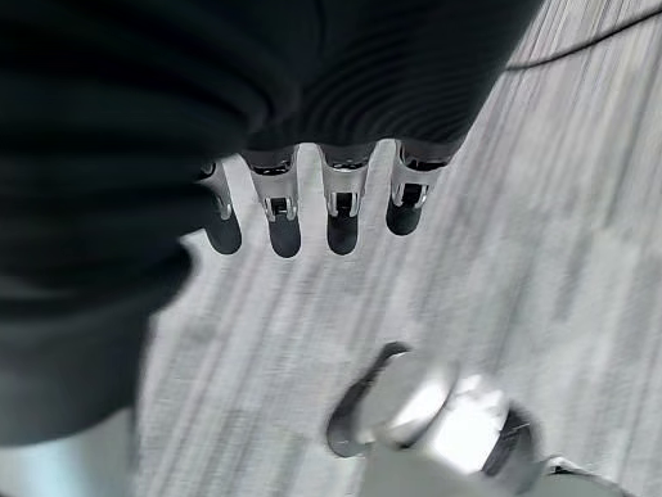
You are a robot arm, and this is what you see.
(1) So how far away from us is the spot at pixel (91, 302) in this picture? Measure in centimeters.
Solution: 5.5
(2) Between the spot at pixel (183, 263) and the spot at pixel (246, 460), how much farther out is the latter? Measure in centimeters.
Solution: 51.2
(3) I want to know how far the spot at pixel (183, 263) is from the spot at pixel (118, 415). Measure in centimeters.
Solution: 2.8
(4) More than 10 centimetres between the camera and the spot at pixel (118, 415)?
Solution: No.
(5) distance camera the spot at pixel (67, 414)
Measure in centimeters.
Solution: 5.9
(6) Range to the spot at pixel (55, 493)? Measure in centimeters.
Solution: 6.2
(7) the depth at the spot at pixel (485, 16)? Measure in centimeters.
Solution: 6.5
